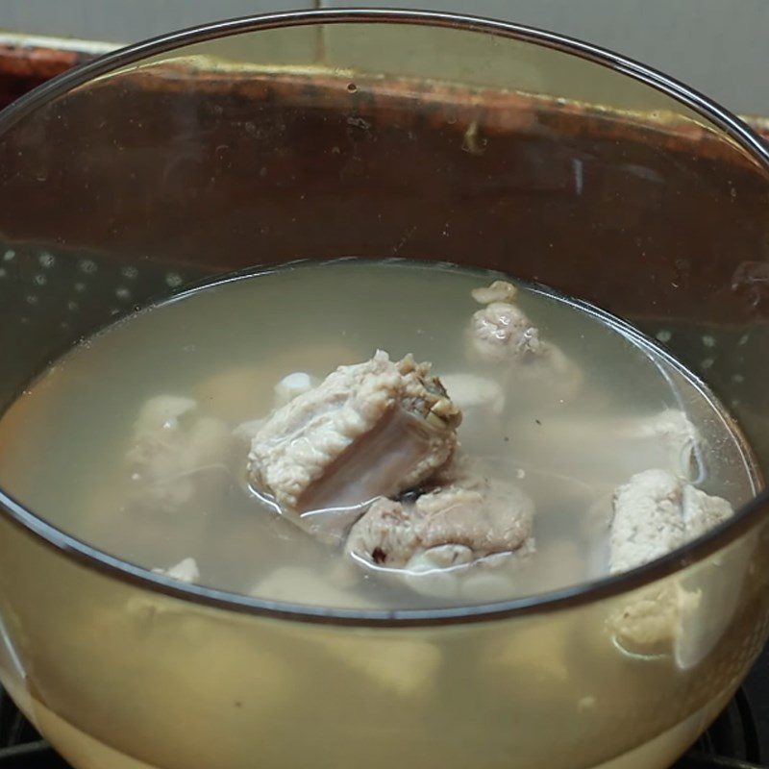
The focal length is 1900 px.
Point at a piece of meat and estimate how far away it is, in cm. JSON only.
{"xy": [355, 437], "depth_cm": 49.8}
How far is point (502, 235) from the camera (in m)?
0.606
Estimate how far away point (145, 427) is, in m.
0.548
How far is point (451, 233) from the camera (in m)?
0.613
